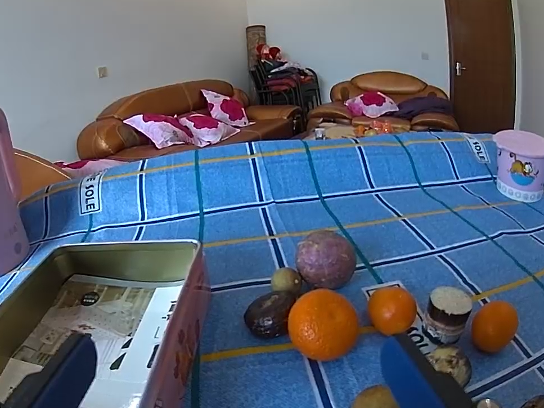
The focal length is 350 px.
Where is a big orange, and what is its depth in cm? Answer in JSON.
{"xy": [323, 324], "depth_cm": 19.9}
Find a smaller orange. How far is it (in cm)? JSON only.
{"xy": [392, 306], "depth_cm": 21.3}
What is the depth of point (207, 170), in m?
0.46
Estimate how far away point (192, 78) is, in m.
3.33
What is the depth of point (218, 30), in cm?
354.8
